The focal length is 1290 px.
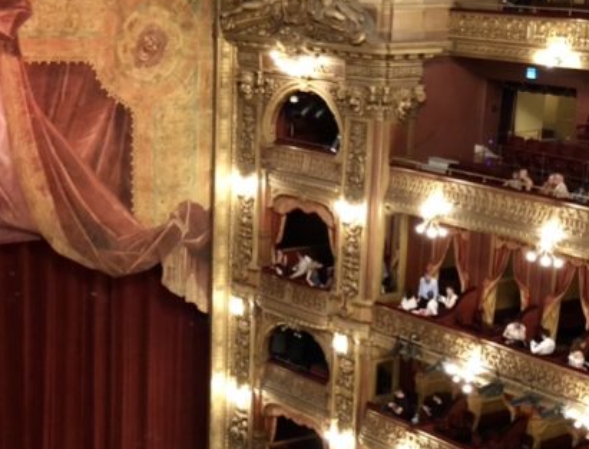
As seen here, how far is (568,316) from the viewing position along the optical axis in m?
18.5

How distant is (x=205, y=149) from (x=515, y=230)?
219 inches

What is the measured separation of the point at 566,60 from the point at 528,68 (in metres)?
1.89

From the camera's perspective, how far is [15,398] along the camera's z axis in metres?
19.6

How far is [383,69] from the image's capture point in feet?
59.0

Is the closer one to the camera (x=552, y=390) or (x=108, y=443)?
(x=552, y=390)

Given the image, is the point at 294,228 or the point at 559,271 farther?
the point at 294,228

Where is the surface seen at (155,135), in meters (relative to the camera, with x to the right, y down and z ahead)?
(-2.15, -1.37, 19.79)

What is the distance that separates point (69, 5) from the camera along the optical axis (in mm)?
18781

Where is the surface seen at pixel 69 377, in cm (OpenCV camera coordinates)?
(-354, 241, 2004)

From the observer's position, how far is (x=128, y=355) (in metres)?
20.5

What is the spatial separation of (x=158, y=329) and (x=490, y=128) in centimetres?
612

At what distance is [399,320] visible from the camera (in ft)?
60.9

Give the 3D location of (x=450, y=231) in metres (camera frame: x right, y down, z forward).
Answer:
(2.22, 0.11, 18.54)

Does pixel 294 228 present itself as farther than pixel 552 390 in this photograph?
Yes

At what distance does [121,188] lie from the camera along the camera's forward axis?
19563 mm

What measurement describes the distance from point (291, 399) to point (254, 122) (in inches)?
172

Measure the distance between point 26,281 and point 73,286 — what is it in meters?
0.80

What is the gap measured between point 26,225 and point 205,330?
384cm

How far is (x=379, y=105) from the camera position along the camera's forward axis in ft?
59.6

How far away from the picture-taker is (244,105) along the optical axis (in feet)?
66.1
